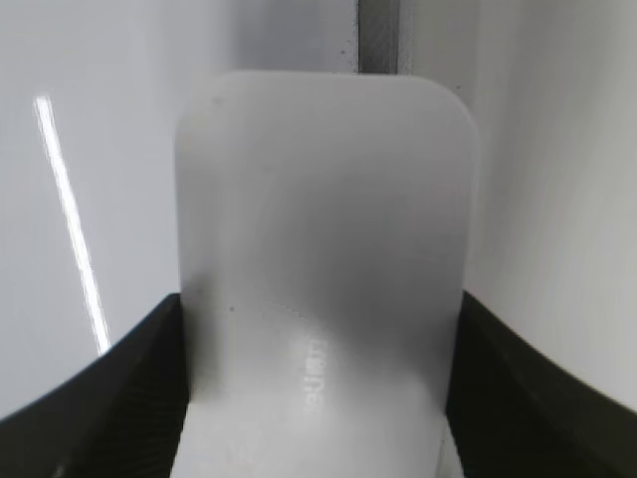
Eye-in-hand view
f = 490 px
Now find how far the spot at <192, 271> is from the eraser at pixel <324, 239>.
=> 2.9 cm
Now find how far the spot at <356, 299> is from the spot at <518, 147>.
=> 12.1 cm
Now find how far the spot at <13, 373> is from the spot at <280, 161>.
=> 22.5 cm
